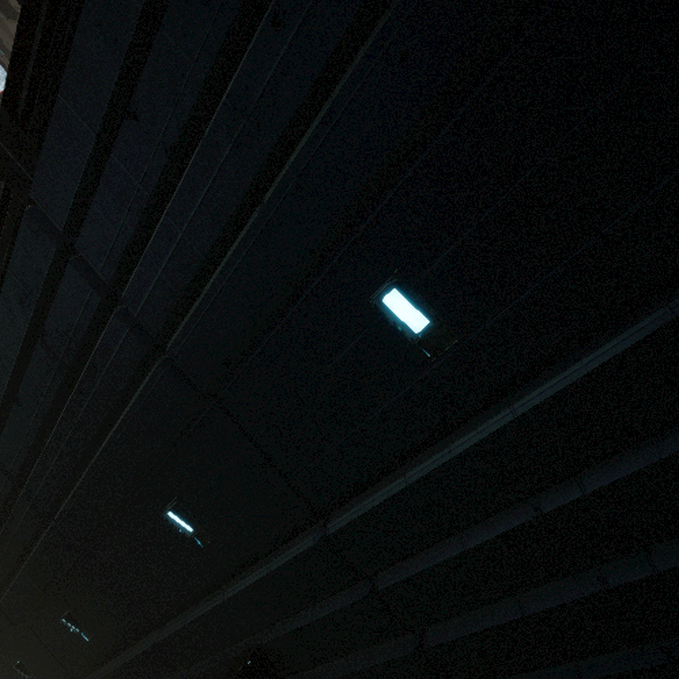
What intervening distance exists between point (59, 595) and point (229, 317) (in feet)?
33.6

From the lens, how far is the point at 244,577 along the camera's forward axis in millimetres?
7047

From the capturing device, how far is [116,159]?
5.23 m

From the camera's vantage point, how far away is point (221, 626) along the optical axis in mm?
7568

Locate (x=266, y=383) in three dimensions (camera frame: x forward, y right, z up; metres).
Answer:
(5.55, -0.91, -0.55)

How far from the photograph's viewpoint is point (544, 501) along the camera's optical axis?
13.5 feet

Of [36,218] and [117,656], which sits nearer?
[36,218]

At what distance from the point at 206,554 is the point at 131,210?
18.2 ft

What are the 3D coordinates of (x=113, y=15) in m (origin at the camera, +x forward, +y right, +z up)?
(4.61, -2.26, 3.26)

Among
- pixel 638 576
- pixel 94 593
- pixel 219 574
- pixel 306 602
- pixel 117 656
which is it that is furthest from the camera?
pixel 117 656

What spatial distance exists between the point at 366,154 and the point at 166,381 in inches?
161

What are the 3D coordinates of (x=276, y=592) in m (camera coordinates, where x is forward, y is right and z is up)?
(6.52, -0.92, -3.78)

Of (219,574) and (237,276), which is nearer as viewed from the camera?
(237,276)

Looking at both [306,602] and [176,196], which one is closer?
[176,196]

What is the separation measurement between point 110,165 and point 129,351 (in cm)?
241

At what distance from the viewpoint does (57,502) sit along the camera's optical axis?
29.4 ft

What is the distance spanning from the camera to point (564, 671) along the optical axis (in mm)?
4661

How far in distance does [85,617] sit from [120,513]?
15.0 ft

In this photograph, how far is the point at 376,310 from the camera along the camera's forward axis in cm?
450

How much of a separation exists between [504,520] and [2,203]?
861 centimetres

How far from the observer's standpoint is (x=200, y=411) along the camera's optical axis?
249 inches

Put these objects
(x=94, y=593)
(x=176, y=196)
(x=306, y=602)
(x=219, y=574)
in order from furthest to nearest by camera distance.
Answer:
(x=94, y=593), (x=219, y=574), (x=306, y=602), (x=176, y=196)

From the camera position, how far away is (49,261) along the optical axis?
644 cm
